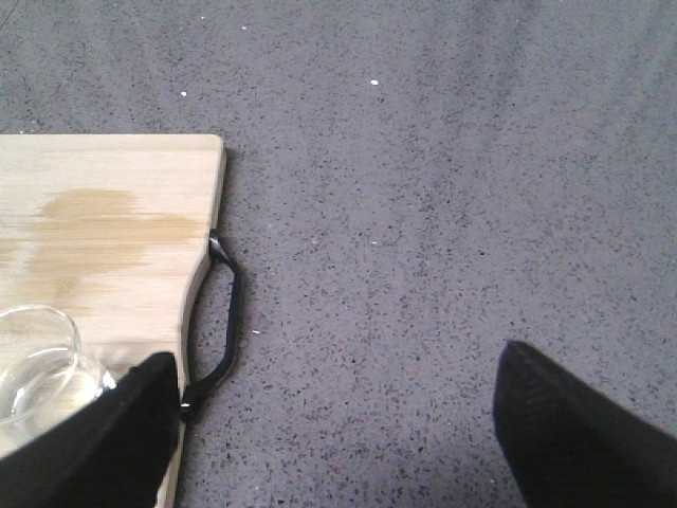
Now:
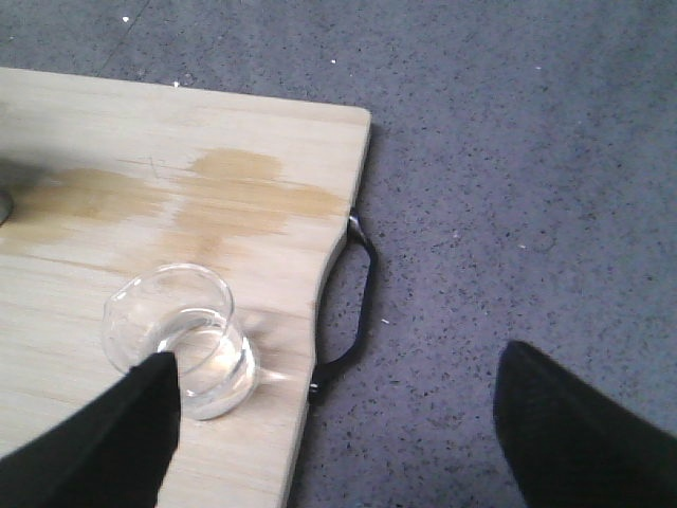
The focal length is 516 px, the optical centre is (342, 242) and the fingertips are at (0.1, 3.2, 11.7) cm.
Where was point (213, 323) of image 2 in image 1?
[76, 364]
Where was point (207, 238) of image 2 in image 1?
[64, 280]
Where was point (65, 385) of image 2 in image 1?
out of view
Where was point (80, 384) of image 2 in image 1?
out of view
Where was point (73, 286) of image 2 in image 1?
out of view
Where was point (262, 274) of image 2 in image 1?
[124, 307]
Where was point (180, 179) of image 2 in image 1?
[30, 226]
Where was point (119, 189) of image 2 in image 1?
out of view
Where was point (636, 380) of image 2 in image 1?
[478, 343]
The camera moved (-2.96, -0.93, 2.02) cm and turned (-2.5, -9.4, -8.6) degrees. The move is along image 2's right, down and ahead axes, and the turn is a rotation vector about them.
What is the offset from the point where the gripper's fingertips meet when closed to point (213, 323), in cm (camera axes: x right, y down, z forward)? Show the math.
In image 1: (76, 364)
Lens distortion: small
With the camera's turn undone = (76, 364) rotated by (2.5, 9.4, 8.6) degrees = (165, 301)
Parallax in x = 165 - 213 = -48 px
Pixels from centre = 165 - 342 = -177 px
Depth = (focal length · move right - pixels from centre · move ahead) / parallax = (516 · (-2.96) - (-177) · 2.02) / (-48) = (-1527.36 - (-357.54)) / (-48) = -1169.82 / (-48) = 24.4 cm
Right of the camera = (x - centre x) · depth / focal length = (213 - 342) · 24.4 / 516 = -6.1 cm
Down from the camera = (y - centre y) · depth / focal length = (323 - 242) · 24.4 / 516 = 3.8 cm
Offset = (right, down, depth) - fingertips = (-6.1, 3.8, 24.4) - (0.1, 3.2, 11.7) = (-6.2, 0.6, 12.7) cm
Between the fingers? no
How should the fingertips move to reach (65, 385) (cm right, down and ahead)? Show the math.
In image 1: out of view, so can't triangulate
Depth ≈ 24.2 cm
Right of the camera = (x - centre x) · depth / focal length = (65 - 342) · 24.2 / 516 = -13.0 cm
Down from the camera = (y - centre y) · depth / focal length = (385 - 242) · 24.2 / 516 = 6.7 cm
Offset = (right, down, depth) - fingertips = (-13.0, 6.7, 24.2) - (0.1, 3.2, 11.7) = (-13.1, 3.5, 12.5) cm
Between the fingers? no
